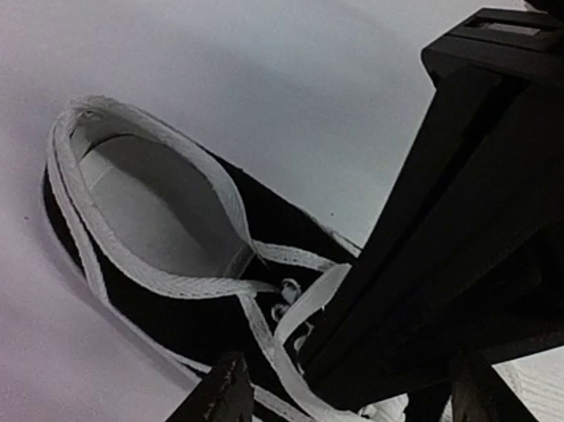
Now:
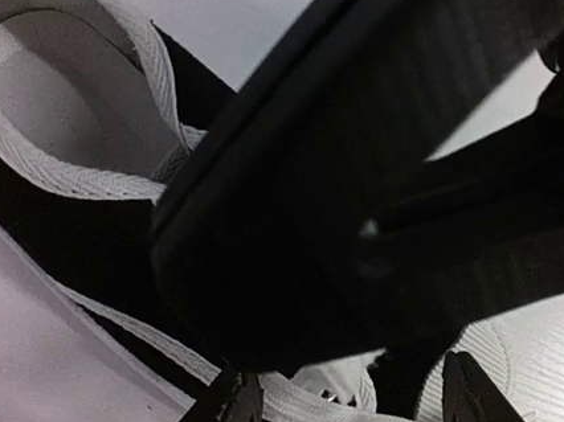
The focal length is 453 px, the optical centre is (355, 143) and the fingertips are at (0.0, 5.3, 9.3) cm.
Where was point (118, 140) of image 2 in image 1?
[198, 239]
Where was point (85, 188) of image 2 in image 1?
[189, 291]
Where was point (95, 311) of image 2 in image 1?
[198, 369]
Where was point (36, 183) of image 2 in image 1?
[153, 290]
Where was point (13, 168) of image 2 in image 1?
[136, 281]
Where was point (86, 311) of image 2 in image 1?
[192, 370]
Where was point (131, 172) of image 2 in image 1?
[219, 275]
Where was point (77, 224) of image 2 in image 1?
[184, 314]
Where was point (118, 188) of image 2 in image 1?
[212, 289]
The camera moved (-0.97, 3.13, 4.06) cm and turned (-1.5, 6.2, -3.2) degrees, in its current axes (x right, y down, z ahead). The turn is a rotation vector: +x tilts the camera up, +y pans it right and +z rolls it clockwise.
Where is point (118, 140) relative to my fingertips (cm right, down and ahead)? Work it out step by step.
Match in image 1: (198, 239)
Lens distortion: too large to triangulate
Depth ≈ 13.0 cm
Right of the camera ≈ -7.5 cm
Down from the camera ≈ -0.1 cm
From the fingertips = (right, down, depth) − fingertips = (-7.5, -0.1, 13.0) − (0.0, 5.3, 9.3) = (-7.5, -5.4, 3.7) cm
Between the fingers? no
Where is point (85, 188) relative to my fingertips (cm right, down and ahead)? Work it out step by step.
Match in image 1: (189, 291)
Lens distortion: too large to triangulate
Depth ≈ 8.9 cm
Right of the camera ≈ -6.1 cm
Down from the camera ≈ 1.0 cm
From the fingertips = (right, down, depth) − fingertips = (-6.1, 1.0, 8.9) − (0.0, 5.3, 9.3) = (-6.1, -4.3, -0.4) cm
Between the fingers? no
